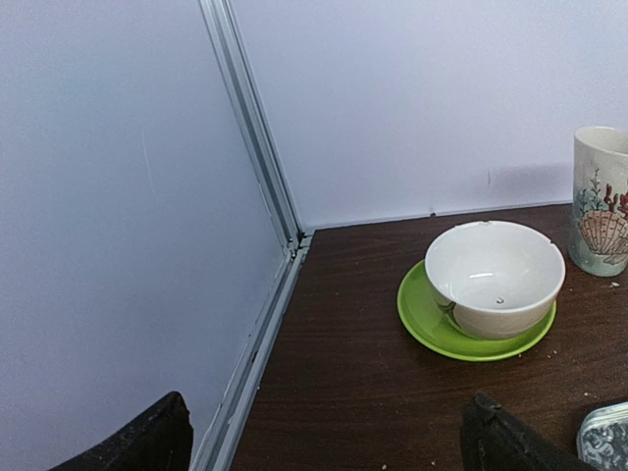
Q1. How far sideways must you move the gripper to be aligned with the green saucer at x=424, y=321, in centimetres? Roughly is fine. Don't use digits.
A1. Nine centimetres to the right.

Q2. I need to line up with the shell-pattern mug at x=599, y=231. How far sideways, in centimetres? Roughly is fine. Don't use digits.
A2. Twenty-six centimetres to the right.

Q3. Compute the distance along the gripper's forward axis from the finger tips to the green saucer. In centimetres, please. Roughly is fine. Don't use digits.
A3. Sixteen centimetres.

